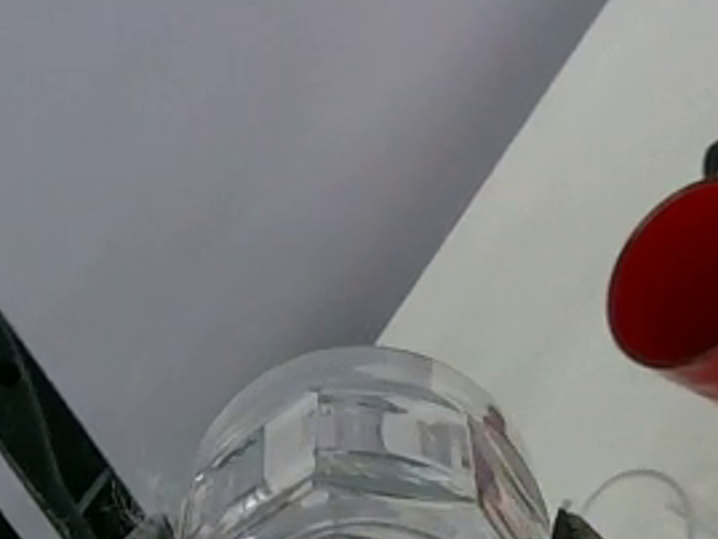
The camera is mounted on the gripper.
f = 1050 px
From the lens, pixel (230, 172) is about 748 mm away.
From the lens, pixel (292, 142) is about 754 mm away.
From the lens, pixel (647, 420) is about 533 mm away.
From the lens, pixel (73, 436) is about 290 mm away.
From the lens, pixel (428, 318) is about 736 mm away.
